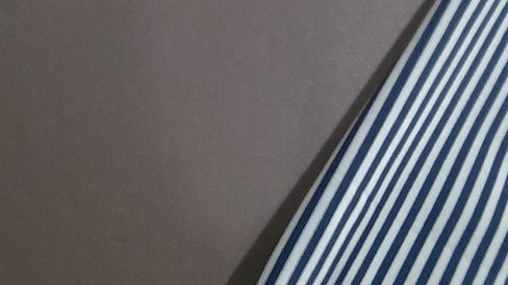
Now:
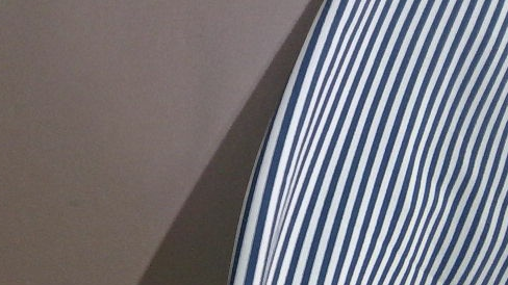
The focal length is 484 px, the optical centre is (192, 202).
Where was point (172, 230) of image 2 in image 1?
[237, 279]
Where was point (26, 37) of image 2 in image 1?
[80, 37]
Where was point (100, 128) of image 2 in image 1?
[159, 149]
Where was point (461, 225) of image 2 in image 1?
out of view
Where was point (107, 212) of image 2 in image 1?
[160, 252]
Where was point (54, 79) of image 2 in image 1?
[109, 88]
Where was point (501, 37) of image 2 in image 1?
out of view
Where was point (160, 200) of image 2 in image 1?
[226, 241]
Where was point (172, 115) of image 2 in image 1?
[246, 139]
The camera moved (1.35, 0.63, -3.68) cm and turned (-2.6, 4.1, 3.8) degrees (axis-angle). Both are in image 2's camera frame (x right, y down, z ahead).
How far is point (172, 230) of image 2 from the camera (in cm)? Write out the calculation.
Match in image 1: (237, 279)
Lens distortion: small
Without the rotation = (237, 279) rotated by (2.6, -4.1, -3.8) degrees = (206, 254)
Disparity in x = 206 - 172 = 34 px
Pixels from centre = 206 - 192 = 14 px
Depth = (focal length · move right - pixels from centre · move ahead) / disparity = (484 · 1.35 - 14 · (-3.68)) / 34 = (653.4 - (-51.52)) / 34 = 704.92 / 34 = 20.7 cm
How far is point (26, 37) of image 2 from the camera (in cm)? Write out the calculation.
Match in image 1: (80, 37)
Lens distortion: small
Without the rotation = (80, 37) rotated by (2.6, -4.1, -3.8) degrees = (29, 18)
Disparity in y = 18 - 37 = -19 px
Pixels from centre = 18 - 202 = -184 px
Depth = (focal length · move down - pixels from centre · move ahead) / disparity = (484 · 0.63 - (-184) · (-3.68)) / (-19) = (304.92 - 677.12) / (-19) = -372.2 / (-19) = 19.6 cm
